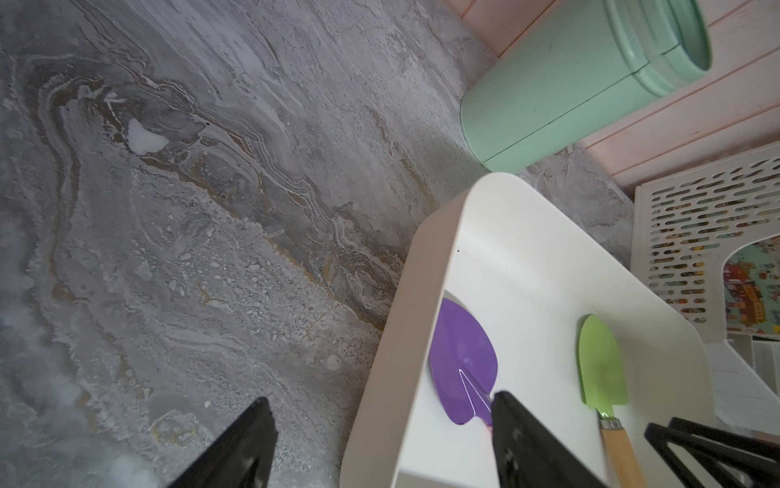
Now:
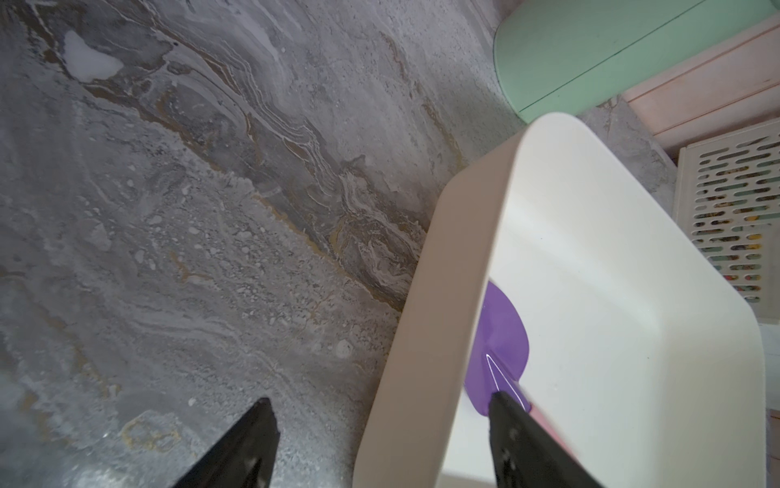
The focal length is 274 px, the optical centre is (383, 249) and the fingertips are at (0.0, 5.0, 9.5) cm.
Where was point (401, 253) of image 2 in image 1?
[383, 281]
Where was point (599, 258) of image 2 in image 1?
[556, 284]
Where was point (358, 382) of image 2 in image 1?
[346, 391]
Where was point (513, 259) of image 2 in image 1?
[481, 286]
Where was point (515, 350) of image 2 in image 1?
[485, 367]
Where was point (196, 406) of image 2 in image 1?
[210, 408]
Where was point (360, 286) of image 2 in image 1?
[348, 309]
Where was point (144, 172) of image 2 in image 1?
[180, 220]
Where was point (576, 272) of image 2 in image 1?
[539, 297]
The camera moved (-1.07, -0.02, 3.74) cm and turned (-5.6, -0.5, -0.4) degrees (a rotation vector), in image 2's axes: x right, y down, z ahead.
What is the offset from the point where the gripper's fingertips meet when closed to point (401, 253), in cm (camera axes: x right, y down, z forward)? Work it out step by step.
In image 1: (383, 281)
Lens distortion: small
Without the rotation = (383, 281) rotated by (5.6, 0.5, 0.4) degrees = (385, 254)
Parallax in x = 385 - 401 = -16 px
Pixels from centre = 385 - 383 = 2 px
Depth = (focal length * move right - pixels from centre * move ahead) / parallax = (274 * (-1.07) - 2 * 3.74) / (-16) = (-293.18 - 7.48) / (-16) = -300.66 / (-16) = 18.8 cm
Right of the camera = (x - centre x) * depth / focal length = (401 - 383) * 18.8 / 274 = 1.2 cm
Down from the camera = (y - centre y) * depth / focal length = (253 - 249) * 18.8 / 274 = 0.3 cm
Offset = (right, down, depth) - fingertips = (1.2, 0.3, 18.8) - (0.0, 5.0, 9.5) = (1.2, -4.7, 9.3) cm
If I closed now, would that point be between the fingertips? no
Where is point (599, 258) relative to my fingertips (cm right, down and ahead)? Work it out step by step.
In image 1: (556, 284)
Lens distortion: small
Without the rotation = (556, 284) rotated by (5.6, 0.5, 0.4) degrees = (558, 258)
Parallax in x = 558 - 599 = -41 px
Pixels from centre = 558 - 383 = 175 px
Depth = (focal length * move right - pixels from centre * move ahead) / parallax = (274 * (-1.07) - 175 * 3.74) / (-41) = (-293.18 - 654.5) / (-41) = -947.68 / (-41) = 23.1 cm
Right of the camera = (x - centre x) * depth / focal length = (599 - 383) * 23.1 / 274 = 18.2 cm
Down from the camera = (y - centre y) * depth / focal length = (258 - 249) * 23.1 / 274 = 0.8 cm
Offset = (right, down, depth) - fingertips = (18.2, 0.8, 23.1) - (0.0, 5.0, 9.5) = (18.2, -4.2, 13.6) cm
If I closed now, would that point be between the fingertips? no
